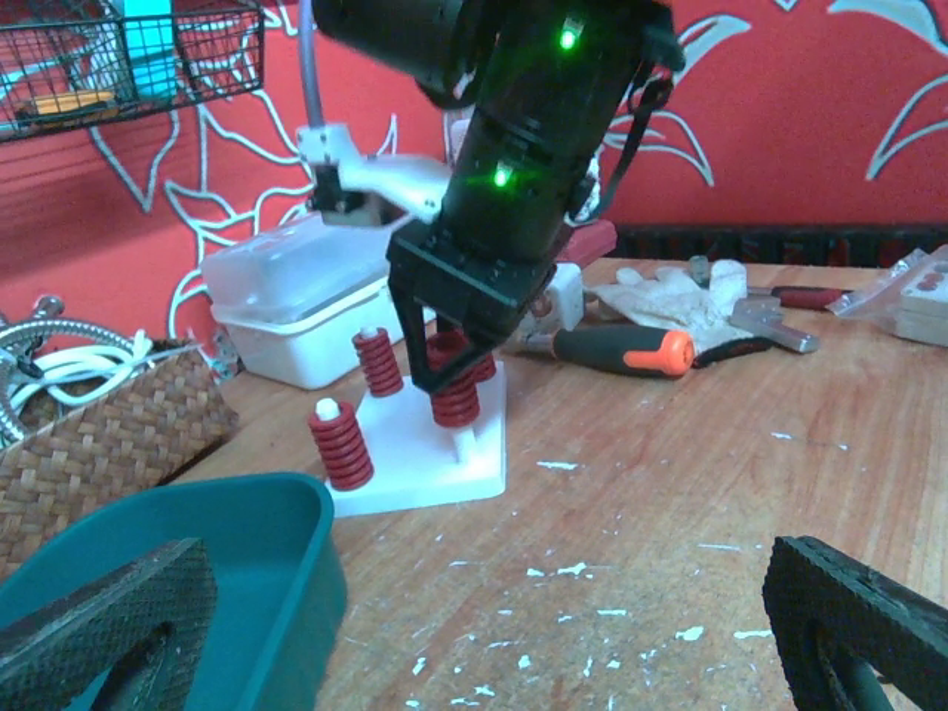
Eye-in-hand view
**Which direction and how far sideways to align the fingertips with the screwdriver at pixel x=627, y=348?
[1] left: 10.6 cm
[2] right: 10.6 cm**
[2]

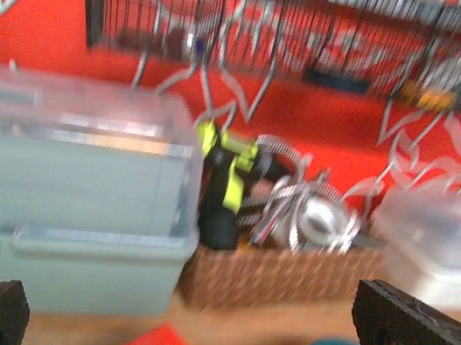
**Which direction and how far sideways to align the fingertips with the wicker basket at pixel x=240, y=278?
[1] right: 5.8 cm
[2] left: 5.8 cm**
[1]

